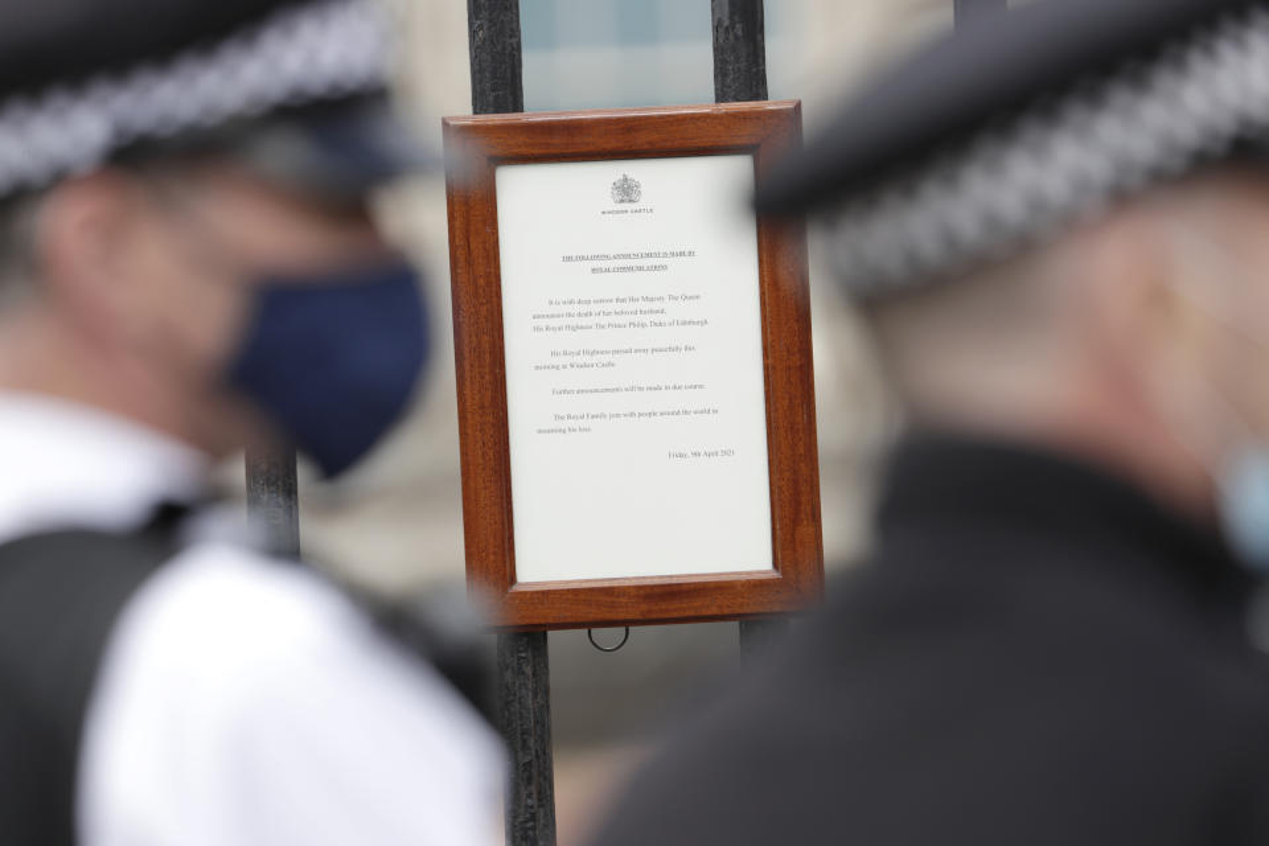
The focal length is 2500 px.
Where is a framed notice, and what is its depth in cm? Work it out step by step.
Pixel: (631, 368)
Endpoints: (607, 114), (658, 621)
Size in pixels = sqrt((658 - 607)**2 + (621 - 114)**2) = 510 px
Actual size ~ 39.4 cm
Depth = focal length * actual size / size in pixels = 2500 * 39.4 / 510 = 193.1 cm
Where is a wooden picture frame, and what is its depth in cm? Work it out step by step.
Pixel: (492, 387)
Endpoints: (591, 114), (666, 621)
Size in pixels = sqrt((666 - 591)**2 + (621 - 114)**2) = 513 px
Actual size ~ 39.5 cm
Depth = focal length * actual size / size in pixels = 2500 * 39.5 / 513 = 192.5 cm
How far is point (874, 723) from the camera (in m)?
1.130
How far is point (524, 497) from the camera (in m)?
1.940
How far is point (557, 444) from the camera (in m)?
1.938
